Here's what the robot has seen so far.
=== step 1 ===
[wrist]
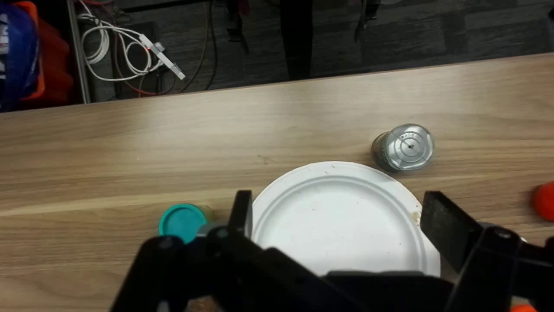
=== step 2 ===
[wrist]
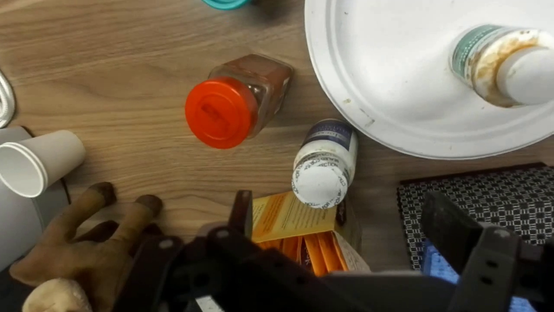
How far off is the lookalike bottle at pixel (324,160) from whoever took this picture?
21.3 centimeters
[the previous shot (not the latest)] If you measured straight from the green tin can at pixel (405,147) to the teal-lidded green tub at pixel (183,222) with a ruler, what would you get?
23.2 centimeters
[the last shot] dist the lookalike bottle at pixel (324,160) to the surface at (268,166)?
11.8 centimeters
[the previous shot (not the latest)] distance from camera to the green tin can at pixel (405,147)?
29.8 centimeters
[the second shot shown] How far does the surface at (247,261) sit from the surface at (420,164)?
23.2 centimeters
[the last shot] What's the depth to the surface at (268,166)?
32.3 centimeters
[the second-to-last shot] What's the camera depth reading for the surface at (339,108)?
36.9 centimeters
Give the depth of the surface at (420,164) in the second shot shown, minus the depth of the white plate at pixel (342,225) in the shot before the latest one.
-8.0 centimeters
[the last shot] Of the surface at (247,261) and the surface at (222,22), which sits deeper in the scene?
the surface at (222,22)
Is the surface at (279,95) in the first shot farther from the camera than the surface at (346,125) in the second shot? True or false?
true
